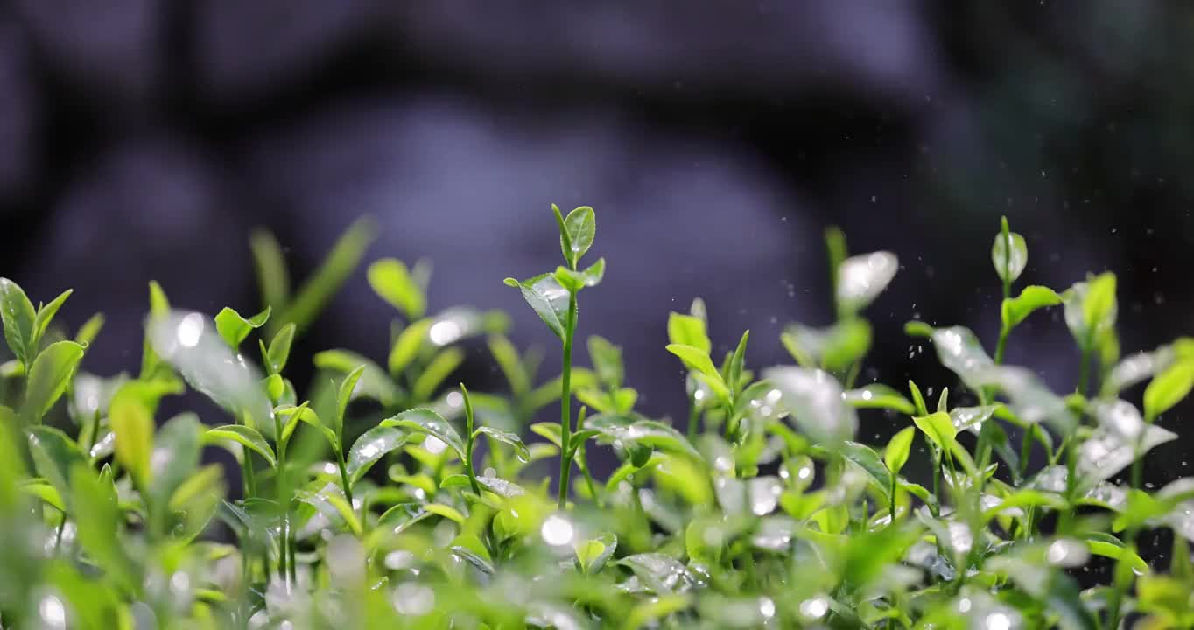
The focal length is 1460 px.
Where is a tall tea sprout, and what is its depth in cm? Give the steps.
Position in the image: (565, 311)
Edge pixels: (560, 505), (572, 212)
Apparent size = √((572 - 560)² + (505 - 212)²) = 293 px
Actual size ≈ 9.5 cm
Distance from the camera = focal length · actual size / apparent size = 1460 · 9.5 / 293 = 47.3 cm
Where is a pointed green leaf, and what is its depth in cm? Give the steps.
Position in the image: (429, 427)
Edge pixels: (387, 417), (463, 442)
Apparent size = √((463 - 387)² + (442 - 417)²) = 80 px
Actual size ≈ 2.5 cm
Distance from the camera = focal length · actual size / apparent size = 1460 · 2.5 / 80 = 45.6 cm
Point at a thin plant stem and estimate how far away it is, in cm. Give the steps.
Position in the image: (565, 404)
Edge pixels: (563, 507), (572, 292)
Apparent size = √((572 - 563)² + (507 - 292)²) = 215 px
Actual size ≈ 6.9 cm
Distance from the camera = focal length · actual size / apparent size = 1460 · 6.9 / 215 = 46.9 cm
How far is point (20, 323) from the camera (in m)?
0.47
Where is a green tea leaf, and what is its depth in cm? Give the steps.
Position in the image: (814, 403)
Edge pixels: (771, 367), (852, 437)
Apparent size = √((852 - 771)² + (437 - 367)²) = 107 px
Actual size ≈ 2.9 cm
Distance from the camera = focal length · actual size / apparent size = 1460 · 2.9 / 107 = 39.6 cm
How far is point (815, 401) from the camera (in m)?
0.40
